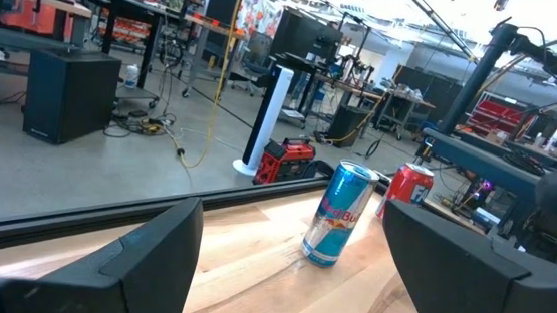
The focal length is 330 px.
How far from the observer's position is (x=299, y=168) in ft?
8.307

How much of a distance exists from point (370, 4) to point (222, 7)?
7.807 feet

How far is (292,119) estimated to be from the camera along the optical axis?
4.710 metres

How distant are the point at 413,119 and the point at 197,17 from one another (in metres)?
3.347

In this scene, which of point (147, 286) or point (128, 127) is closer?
point (147, 286)

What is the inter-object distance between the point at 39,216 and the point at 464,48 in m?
5.353

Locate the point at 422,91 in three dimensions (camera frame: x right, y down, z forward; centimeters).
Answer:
(205.7, -93.1, 474.9)

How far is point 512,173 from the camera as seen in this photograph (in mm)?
899

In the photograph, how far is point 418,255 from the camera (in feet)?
0.292

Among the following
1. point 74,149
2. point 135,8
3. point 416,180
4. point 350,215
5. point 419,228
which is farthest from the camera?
point 135,8

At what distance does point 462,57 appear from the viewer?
4695 mm

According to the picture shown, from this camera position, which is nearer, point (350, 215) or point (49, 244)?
point (49, 244)

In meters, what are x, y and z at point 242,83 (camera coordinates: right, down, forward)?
(-0.619, -1.227, 5.469)

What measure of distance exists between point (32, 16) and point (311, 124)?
3460 millimetres

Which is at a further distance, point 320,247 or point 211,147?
point 211,147

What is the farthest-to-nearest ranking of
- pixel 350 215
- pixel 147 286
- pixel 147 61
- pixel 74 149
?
pixel 147 61 → pixel 74 149 → pixel 350 215 → pixel 147 286

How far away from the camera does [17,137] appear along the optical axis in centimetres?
190.2

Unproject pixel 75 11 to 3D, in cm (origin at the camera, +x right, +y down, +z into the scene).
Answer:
(-134.4, -96.0, 207.3)

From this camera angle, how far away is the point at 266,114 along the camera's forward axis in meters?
2.568

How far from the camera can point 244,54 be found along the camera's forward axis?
481.2cm

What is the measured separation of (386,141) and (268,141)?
3082 millimetres

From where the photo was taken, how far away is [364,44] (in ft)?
16.691

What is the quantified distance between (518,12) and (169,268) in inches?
214.49
